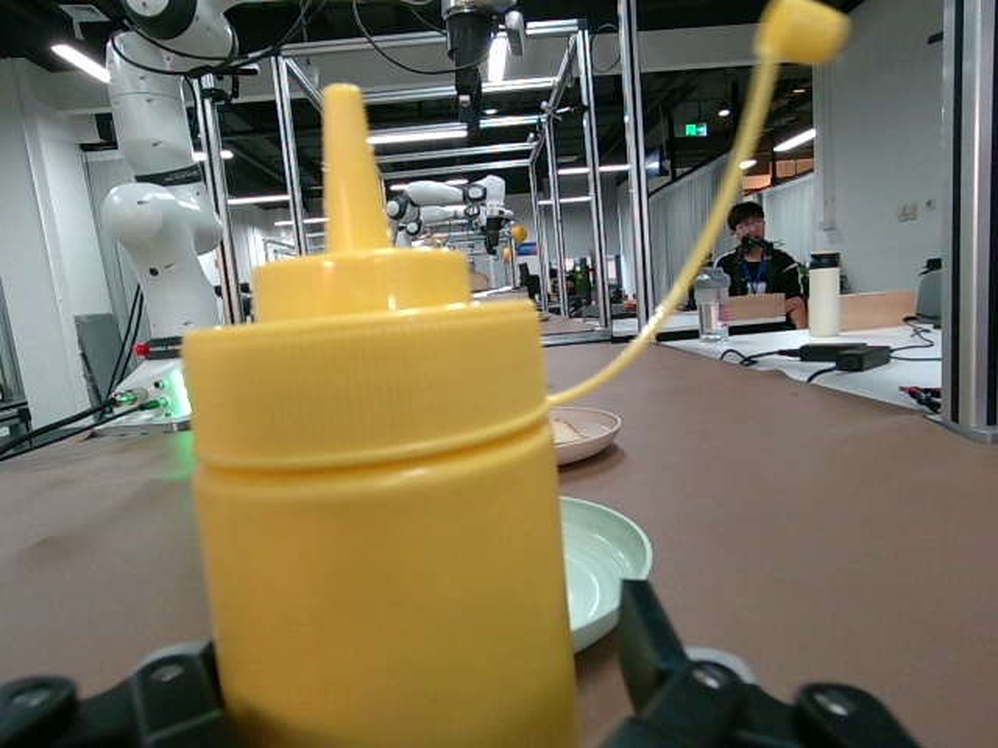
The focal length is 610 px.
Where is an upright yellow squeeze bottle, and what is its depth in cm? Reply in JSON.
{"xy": [381, 515], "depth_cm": 7.3}
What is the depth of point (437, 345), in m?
0.075
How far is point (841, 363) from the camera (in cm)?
99.3
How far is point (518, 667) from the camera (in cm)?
8.8
